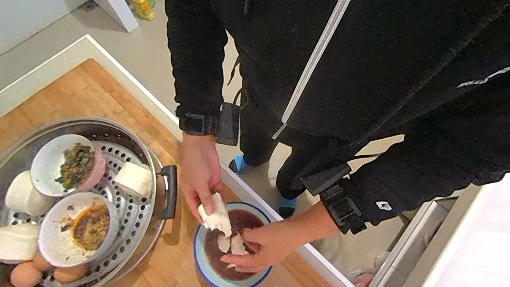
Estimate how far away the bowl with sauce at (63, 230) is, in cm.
47.2
